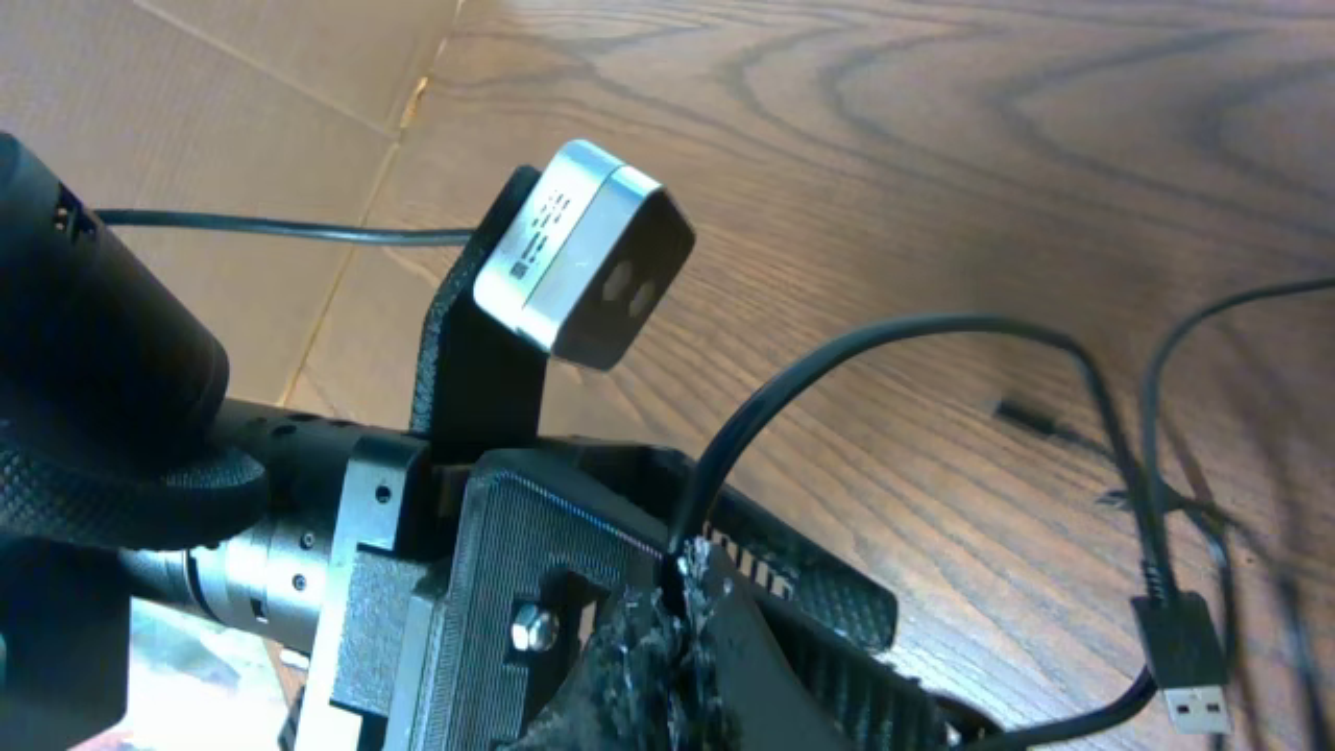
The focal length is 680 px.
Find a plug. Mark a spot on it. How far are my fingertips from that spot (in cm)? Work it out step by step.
Where the fingertips would meet: at (659, 620), depth ≈ 9.5 cm
Plug: at (1183, 653), depth ≈ 23.7 cm
Forward = object depth - fingertip depth = 23.7 - 9.5 = 14.2 cm
Right of the fingertips ≈ 18.5 cm
Down from the fingertips ≈ 6.5 cm
Total distance = sqrt(forward^2 + right^2 + down^2) = sqrt(14.2^2 + 18.5^2 + 6.5^2) = 24.2 cm
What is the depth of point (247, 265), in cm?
80.7
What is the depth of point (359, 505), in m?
0.114
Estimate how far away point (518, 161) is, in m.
0.650
